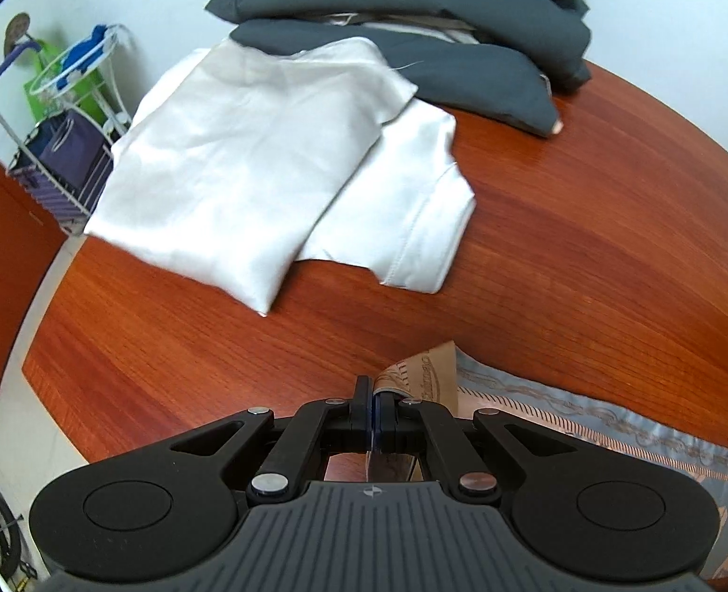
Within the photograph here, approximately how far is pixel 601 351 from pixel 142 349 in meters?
0.34

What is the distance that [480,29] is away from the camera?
25.4cm

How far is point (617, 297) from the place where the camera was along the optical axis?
0.739 ft

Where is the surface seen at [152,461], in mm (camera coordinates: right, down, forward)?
(-47, 36, 61)

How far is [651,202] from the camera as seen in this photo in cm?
26.0

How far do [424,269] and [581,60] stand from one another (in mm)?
292

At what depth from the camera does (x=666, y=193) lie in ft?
0.87

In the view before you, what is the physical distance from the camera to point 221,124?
22.3cm

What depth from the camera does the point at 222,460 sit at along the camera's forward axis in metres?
0.07

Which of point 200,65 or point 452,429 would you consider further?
point 200,65

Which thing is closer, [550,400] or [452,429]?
[452,429]

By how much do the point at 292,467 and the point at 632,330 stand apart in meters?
0.27

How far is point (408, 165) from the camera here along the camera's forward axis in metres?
0.25

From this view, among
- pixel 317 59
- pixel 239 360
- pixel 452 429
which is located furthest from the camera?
pixel 317 59

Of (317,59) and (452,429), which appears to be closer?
(452,429)

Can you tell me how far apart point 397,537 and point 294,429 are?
45 mm

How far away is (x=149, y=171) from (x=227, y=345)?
0.14 metres

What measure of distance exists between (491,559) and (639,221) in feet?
1.10

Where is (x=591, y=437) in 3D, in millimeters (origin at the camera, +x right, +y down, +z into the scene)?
(151, 95, 187)

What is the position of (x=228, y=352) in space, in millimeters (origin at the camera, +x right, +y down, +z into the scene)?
(-92, 38, 227)

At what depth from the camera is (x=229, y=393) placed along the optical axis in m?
0.22

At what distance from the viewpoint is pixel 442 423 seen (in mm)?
89

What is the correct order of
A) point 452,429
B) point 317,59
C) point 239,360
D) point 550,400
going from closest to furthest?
point 452,429
point 550,400
point 239,360
point 317,59
